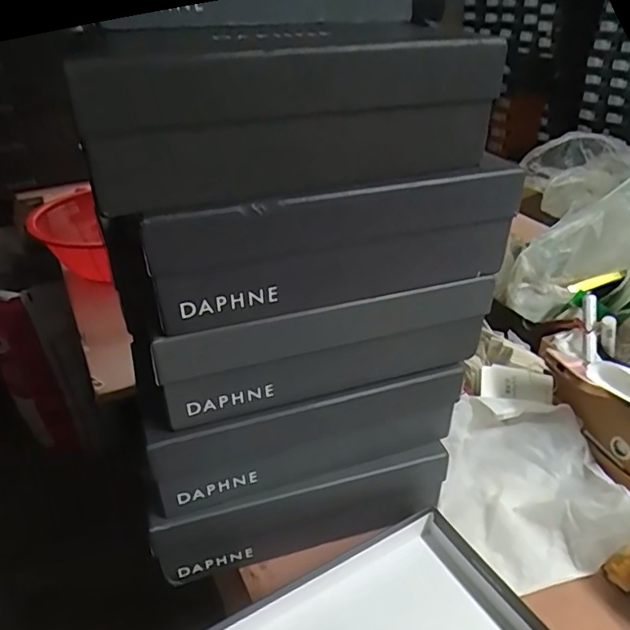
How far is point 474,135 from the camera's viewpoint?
43.3 cm

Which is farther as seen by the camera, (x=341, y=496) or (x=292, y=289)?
(x=341, y=496)

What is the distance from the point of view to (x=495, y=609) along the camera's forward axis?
48.8cm

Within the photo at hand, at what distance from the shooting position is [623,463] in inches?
23.90

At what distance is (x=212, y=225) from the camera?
14.25 inches

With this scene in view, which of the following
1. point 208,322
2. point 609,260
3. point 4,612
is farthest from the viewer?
point 4,612

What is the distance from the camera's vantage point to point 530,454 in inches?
25.22

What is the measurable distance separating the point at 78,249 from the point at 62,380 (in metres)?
0.556

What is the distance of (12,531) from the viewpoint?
1.314 meters

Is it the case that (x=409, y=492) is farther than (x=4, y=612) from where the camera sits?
No

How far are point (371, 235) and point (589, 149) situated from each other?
0.662 m

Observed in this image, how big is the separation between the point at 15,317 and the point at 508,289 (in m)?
1.032

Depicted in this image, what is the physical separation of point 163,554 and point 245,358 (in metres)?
0.216

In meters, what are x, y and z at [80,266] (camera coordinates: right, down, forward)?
(-0.419, -0.087, 0.973)

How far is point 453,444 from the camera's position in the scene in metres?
0.630

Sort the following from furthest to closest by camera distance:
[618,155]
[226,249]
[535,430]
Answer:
[618,155] → [535,430] → [226,249]

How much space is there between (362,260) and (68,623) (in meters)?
1.166

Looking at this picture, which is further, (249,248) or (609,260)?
(609,260)

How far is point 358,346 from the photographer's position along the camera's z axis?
0.471m

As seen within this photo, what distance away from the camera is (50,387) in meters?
1.381

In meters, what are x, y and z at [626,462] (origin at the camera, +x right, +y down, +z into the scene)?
(0.345, 0.163, 0.604)

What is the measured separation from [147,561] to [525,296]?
1.023 meters

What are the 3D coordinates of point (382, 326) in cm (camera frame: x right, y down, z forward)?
(5.8, 1.0, 46.8)
